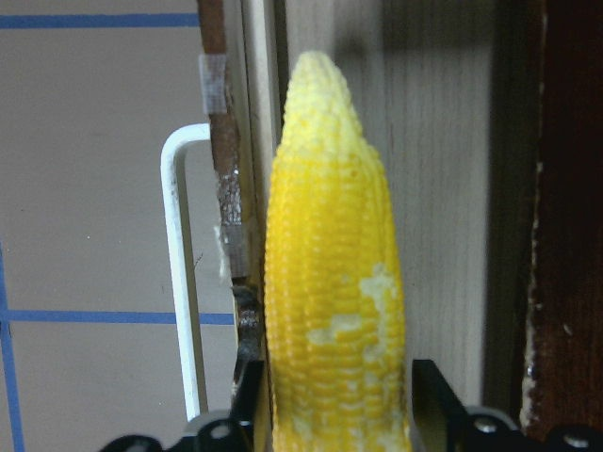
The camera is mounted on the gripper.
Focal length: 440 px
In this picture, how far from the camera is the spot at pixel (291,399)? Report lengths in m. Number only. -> 0.130
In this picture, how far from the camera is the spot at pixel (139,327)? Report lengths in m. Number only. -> 0.376
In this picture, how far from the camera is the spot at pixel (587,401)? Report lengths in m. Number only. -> 0.151
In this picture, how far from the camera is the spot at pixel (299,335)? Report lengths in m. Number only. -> 0.128
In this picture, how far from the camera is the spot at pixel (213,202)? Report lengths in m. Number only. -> 0.357
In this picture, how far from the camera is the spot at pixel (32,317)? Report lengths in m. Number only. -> 0.378
